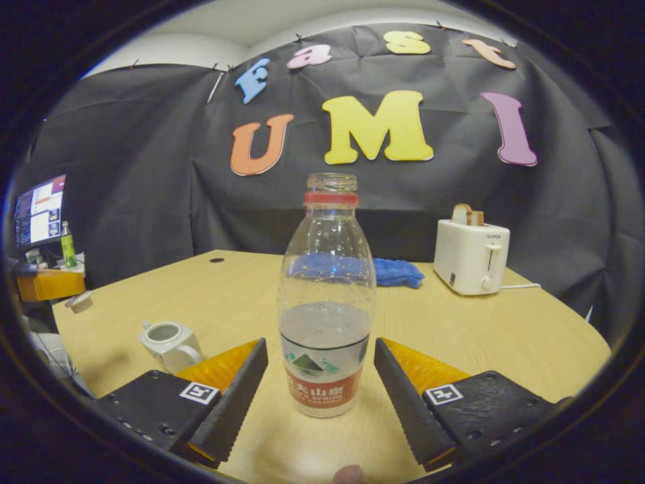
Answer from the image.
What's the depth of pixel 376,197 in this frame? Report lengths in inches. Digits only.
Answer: 24.5
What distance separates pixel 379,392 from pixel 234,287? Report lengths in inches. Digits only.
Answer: 16.6
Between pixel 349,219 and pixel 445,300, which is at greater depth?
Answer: pixel 445,300
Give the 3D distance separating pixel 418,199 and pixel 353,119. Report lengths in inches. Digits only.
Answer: 14.9
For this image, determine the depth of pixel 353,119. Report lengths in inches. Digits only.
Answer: 24.4
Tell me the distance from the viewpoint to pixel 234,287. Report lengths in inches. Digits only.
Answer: 19.1
